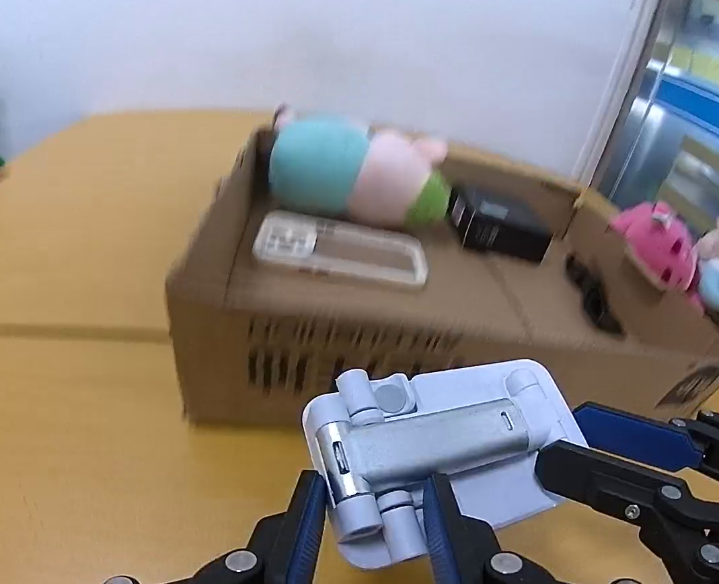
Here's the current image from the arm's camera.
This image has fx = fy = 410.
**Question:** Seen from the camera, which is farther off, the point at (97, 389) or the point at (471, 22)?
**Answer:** point at (471, 22)

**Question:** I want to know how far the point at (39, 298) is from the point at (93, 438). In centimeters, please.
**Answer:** 15.9

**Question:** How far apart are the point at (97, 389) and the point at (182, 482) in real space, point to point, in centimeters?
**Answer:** 8.8

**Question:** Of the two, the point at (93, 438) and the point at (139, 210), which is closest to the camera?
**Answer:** point at (93, 438)

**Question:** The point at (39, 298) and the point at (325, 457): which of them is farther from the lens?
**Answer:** point at (39, 298)

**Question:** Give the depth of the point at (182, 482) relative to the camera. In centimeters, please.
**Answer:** 17.8

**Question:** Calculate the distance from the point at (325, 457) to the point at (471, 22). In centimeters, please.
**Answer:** 99.2

